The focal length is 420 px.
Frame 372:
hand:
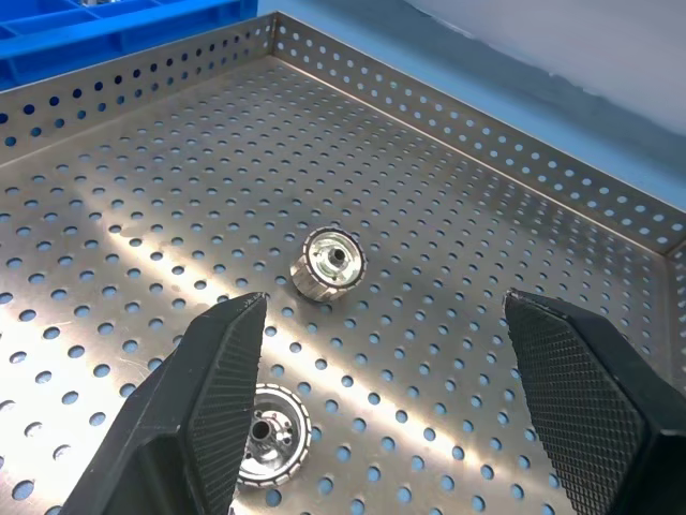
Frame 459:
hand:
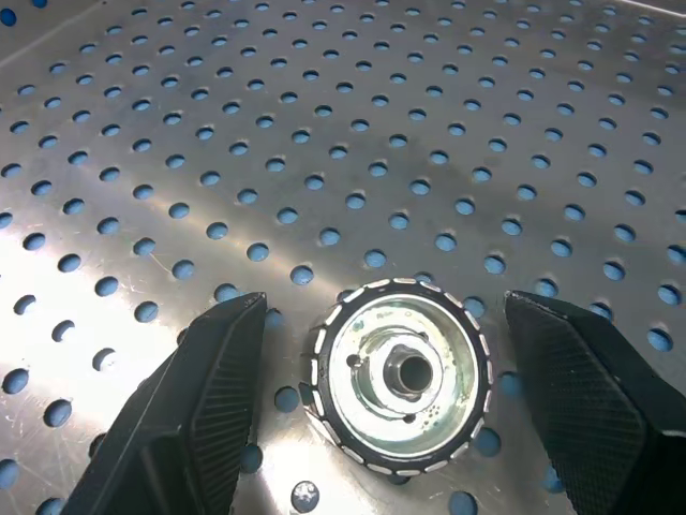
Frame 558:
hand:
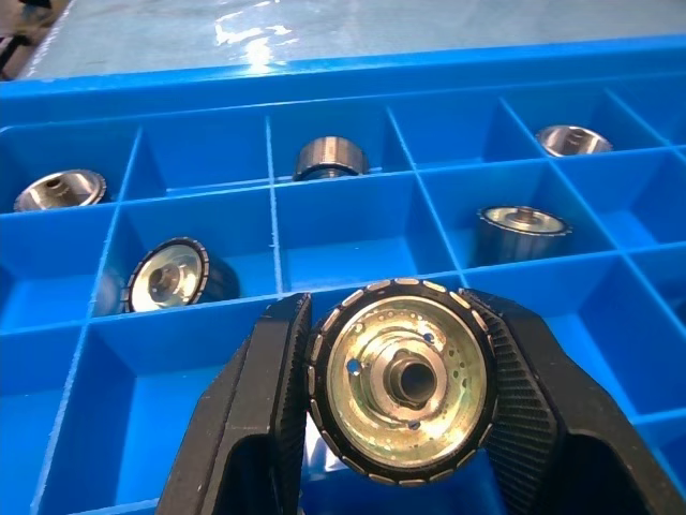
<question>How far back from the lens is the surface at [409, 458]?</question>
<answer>3.0 in</answer>
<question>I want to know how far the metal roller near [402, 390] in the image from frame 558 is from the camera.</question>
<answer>3.1 in</answer>
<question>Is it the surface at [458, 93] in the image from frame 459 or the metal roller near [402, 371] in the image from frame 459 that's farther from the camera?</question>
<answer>the surface at [458, 93] in the image from frame 459</answer>
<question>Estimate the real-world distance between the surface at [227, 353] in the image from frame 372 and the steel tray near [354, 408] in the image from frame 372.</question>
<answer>6.1 in</answer>
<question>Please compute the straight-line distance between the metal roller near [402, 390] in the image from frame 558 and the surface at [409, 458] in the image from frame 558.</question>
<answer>0.5 in</answer>
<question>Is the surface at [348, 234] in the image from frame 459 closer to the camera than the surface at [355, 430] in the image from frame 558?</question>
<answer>no</answer>
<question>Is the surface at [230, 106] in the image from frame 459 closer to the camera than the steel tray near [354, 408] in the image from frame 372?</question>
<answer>yes</answer>
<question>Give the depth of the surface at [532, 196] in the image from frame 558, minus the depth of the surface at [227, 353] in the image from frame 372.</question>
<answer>4.0 in</answer>
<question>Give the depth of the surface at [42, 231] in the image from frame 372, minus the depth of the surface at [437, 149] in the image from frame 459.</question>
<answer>3.6 in</answer>
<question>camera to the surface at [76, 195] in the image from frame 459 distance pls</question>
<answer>5.2 in</answer>
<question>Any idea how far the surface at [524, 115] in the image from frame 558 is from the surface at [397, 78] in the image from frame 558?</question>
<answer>2.6 in</answer>
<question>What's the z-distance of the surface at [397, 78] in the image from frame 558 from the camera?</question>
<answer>6.9 in</answer>
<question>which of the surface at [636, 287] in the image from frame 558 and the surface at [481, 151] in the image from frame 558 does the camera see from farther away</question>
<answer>the surface at [481, 151] in the image from frame 558</answer>
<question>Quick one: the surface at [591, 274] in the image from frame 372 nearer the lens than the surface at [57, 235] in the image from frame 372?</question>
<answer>no</answer>
